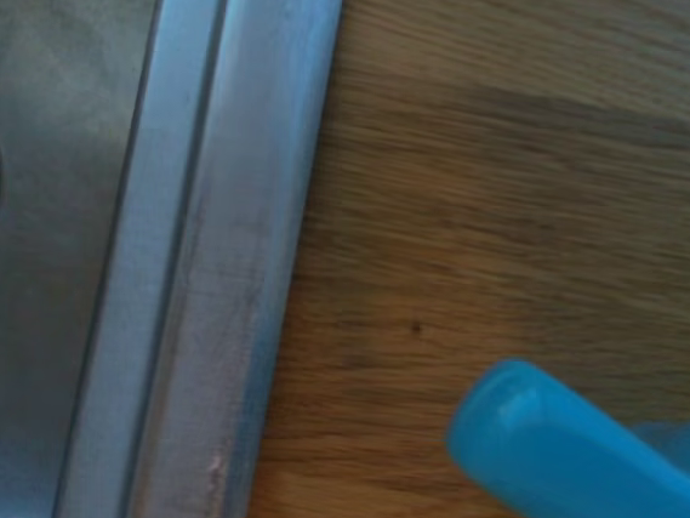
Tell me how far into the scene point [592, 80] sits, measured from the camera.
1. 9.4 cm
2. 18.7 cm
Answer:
2
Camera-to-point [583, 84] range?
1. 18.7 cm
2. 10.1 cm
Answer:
1
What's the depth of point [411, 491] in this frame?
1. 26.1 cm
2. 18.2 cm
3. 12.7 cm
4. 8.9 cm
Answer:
2
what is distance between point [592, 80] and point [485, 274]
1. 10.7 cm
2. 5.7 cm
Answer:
2
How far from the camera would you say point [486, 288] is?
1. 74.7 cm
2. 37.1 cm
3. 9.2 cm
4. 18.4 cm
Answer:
4
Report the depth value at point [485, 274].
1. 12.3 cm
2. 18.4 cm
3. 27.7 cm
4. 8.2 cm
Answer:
2
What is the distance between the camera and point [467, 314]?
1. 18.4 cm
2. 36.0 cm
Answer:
1
